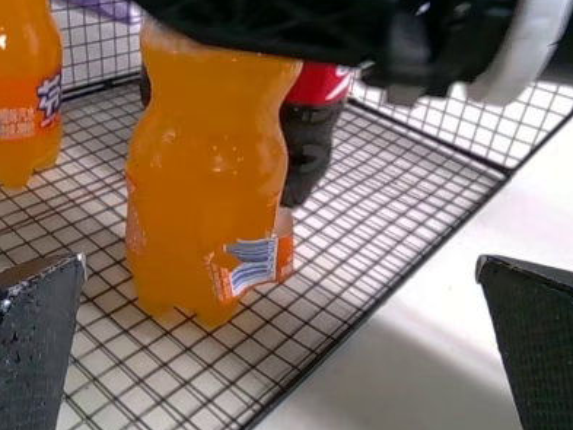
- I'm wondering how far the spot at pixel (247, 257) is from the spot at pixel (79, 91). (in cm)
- 24.5 centimetres
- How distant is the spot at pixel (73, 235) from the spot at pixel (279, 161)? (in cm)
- 12.8 centimetres
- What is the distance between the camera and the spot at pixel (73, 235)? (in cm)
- 28.1 centimetres
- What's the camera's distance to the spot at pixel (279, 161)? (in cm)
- 21.3 centimetres
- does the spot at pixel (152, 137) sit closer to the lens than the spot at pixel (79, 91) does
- Yes
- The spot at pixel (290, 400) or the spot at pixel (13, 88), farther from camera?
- The spot at pixel (13, 88)
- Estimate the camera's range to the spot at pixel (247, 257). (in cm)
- 21.9 centimetres
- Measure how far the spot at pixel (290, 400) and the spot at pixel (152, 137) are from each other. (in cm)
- 11.4 centimetres
